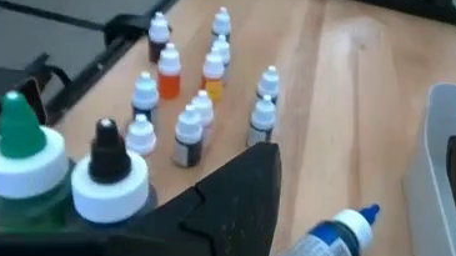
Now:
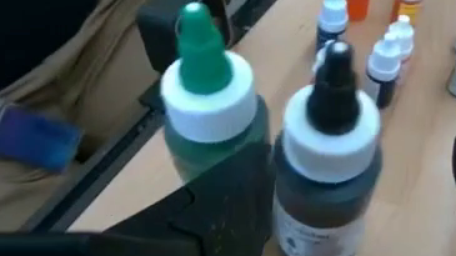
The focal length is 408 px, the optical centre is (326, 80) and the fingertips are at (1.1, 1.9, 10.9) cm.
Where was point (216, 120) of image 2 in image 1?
[33, 176]
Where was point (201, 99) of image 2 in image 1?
[20, 162]
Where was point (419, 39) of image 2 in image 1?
[222, 109]
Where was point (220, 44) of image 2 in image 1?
[36, 121]
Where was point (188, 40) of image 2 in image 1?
[8, 118]
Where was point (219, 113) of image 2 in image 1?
[36, 170]
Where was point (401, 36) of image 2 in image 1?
[200, 107]
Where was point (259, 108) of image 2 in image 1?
[70, 166]
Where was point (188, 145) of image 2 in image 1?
[6, 202]
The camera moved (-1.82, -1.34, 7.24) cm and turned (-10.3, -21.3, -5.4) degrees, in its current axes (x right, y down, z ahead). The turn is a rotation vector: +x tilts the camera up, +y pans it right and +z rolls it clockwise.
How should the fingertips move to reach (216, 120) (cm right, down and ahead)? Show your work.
In image 1: (33, 176)
Lens distortion: small
Corrected for the turn = (33, 176) rotated by (10.3, 21.3, 5.4) degrees = (222, 75)
Parallax in y = 75 − 120 = -45 px
Pixels from centre = 75 − 80 = -5 px
Depth = (focal length × move down − pixels from centre × move ahead) ÷ parallax = (408 × (-1.34) − (-5) × 7.24) ÷ (-45) = (-546.72 − (-36.2)) ÷ (-45) = -510.52 ÷ (-45) = 11.3 cm
Right of the camera = (x − centre x) × depth ÷ focal length = (216 − 326) × 11.3 ÷ 408 = -3.0 cm
Down from the camera = (y − centre y) × depth ÷ focal length = (120 − 80) × 11.3 ÷ 408 = 1.1 cm
From the fingertips = (right, down, depth) − fingertips = (-3.0, 1.1, 11.3) − (1.1, 1.9, 10.9) = (-4.1, -0.8, 0.4) cm
Between the fingers? maybe
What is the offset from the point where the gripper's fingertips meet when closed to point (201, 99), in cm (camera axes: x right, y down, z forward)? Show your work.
In image 1: (20, 162)
Lens distortion: small
Corrected for the turn = (20, 162) rotated by (10.3, 21.3, 5.4) degrees = (213, 62)
Parallax in y = 62 − 99 = -37 px
Pixels from centre = 62 − 80 = -18 px
Depth = (focal length × move down − pixels from centre × move ahead) ÷ parallax = (408 × (-1.34) − (-18) × 7.24) ÷ (-37) = (-546.72 − (-130.32)) ÷ (-37) = -416.4 ÷ (-37) = 11.3 cm
Right of the camera = (x − centre x) × depth ÷ focal length = (201 − 326) × 11.3 ÷ 408 = -3.5 cm
Down from the camera = (y − centre y) × depth ÷ focal length = (99 − 80) × 11.3 ÷ 408 = 0.5 cm
From the fingertips = (right, down, depth) − fingertips = (-3.5, 0.5, 11.3) − (1.1, 1.9, 10.9) = (-4.6, -1.4, 0.4) cm
Between the fingers? maybe
